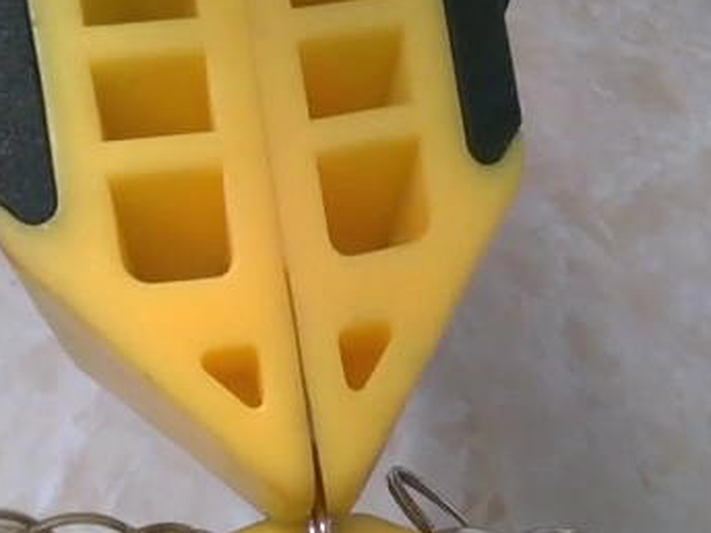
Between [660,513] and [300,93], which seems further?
[660,513]

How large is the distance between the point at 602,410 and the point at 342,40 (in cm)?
31.6

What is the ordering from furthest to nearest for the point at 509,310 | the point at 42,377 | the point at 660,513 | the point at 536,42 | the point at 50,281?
the point at 536,42 > the point at 509,310 > the point at 660,513 > the point at 42,377 > the point at 50,281

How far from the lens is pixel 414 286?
0.249 ft

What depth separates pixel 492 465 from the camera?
1.089 feet

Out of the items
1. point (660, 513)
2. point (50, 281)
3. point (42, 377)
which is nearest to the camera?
point (50, 281)

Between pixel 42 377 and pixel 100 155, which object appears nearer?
pixel 100 155

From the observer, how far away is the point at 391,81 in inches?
3.24

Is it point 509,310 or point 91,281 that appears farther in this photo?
point 509,310

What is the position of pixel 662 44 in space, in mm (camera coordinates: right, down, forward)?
(208, -151, 555)

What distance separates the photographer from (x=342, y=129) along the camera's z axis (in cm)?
7.6

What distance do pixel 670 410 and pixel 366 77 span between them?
330mm

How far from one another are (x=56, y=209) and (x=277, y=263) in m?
0.020

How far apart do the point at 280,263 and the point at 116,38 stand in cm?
2.5

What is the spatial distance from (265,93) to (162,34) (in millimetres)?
11

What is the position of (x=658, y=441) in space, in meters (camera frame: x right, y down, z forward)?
(0.131, 0.075, 0.357)

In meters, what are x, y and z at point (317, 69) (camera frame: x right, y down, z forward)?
(-0.004, -0.019, 0.079)

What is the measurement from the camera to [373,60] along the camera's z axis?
8.0cm

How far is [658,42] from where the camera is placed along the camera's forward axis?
21.91 inches

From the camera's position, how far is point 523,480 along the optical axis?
33.1cm

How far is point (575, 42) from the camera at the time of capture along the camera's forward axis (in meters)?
0.534

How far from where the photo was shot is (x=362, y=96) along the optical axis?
0.274ft
